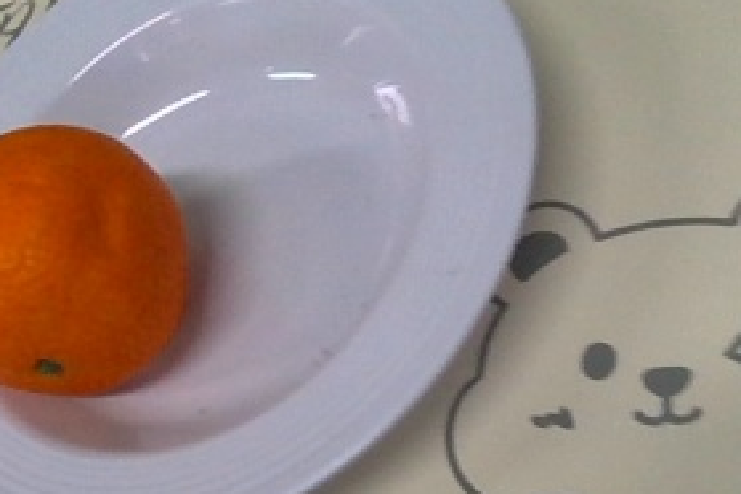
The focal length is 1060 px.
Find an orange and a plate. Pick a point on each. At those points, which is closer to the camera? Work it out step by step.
Orange: pixel (57, 256), depth ≈ 27.9 cm
Plate: pixel (317, 65), depth ≈ 35.8 cm
Compare the depths: 27.9 < 35.8
Closer to the camera: orange
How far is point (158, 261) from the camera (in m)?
0.298
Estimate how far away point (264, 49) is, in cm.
36.9
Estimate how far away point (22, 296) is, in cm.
27.9
